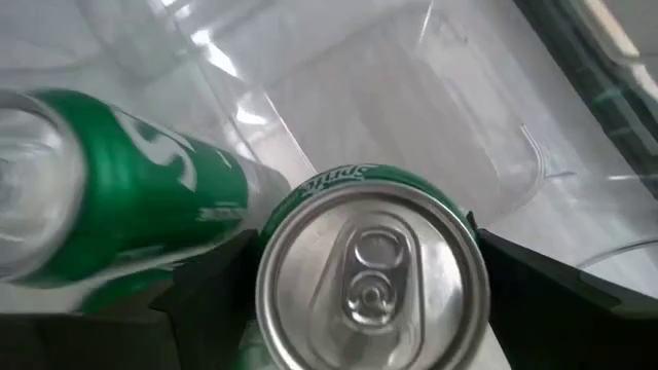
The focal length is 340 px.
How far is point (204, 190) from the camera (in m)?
0.131
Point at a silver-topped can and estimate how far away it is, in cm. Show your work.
Location: (373, 284)
Opposite edges: (260, 267), (484, 267)
Size in the image = 484 − 260 = 224 px
True size ≈ 5.5 cm
Depth = focal length × true size / size in the image = 340 × 5.5 / 224 = 8.3 cm
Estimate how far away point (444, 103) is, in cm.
21.3
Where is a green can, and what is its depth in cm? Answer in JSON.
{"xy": [124, 193], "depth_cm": 9.8}
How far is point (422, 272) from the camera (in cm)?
8.2
